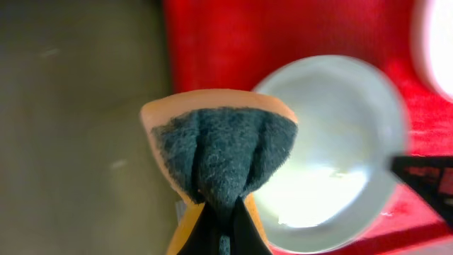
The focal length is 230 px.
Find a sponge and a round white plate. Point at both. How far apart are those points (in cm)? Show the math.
Sponge: pixel (224, 144), depth ≈ 9.0 cm
Round white plate: pixel (321, 199), depth ≈ 24.9 cm
Offset in the image plane ≈ 12.6 cm
Depth offset = 24.9 − 9.0 = 15.9 cm
Straight-line distance = √(offset in the image plane² + depth offset²) = √(12.6² + 15.9²) = 20.3 cm
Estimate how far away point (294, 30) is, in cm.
21.7
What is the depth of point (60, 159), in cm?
18.3
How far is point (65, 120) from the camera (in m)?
0.180
